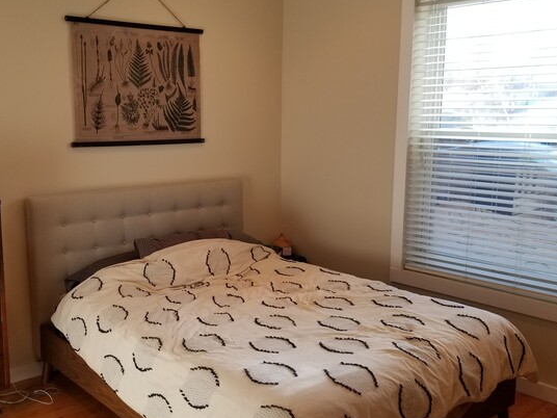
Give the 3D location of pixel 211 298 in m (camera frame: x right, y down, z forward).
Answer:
(-0.33, 0.45, 3.22)

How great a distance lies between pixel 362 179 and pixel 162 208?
1287 mm

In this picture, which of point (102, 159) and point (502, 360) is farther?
point (102, 159)

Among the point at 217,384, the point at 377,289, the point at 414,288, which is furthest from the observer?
the point at 414,288

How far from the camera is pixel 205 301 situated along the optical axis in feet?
10.4

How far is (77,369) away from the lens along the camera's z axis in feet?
10.4

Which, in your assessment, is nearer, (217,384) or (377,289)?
(217,384)

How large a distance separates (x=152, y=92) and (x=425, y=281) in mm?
1980

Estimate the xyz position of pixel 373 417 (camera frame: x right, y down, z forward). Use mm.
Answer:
(326, 715, 2232)

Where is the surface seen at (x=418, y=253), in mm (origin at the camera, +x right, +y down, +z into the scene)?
(845, 270, 4003)

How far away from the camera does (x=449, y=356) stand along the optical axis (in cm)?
262

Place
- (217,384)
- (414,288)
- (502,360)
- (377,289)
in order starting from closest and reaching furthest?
(217,384) → (502,360) → (377,289) → (414,288)

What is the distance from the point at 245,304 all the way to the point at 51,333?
1.08 meters

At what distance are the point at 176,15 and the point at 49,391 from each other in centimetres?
231

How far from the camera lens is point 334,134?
171 inches

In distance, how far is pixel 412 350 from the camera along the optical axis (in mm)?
2573

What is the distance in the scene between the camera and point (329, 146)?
438cm

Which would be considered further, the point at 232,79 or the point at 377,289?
the point at 232,79

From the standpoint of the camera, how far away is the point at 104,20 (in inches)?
142

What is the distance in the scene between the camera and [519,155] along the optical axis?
3475 mm

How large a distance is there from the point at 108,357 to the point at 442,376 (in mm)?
1404

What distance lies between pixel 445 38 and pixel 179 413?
2.54m

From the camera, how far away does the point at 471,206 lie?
371 cm
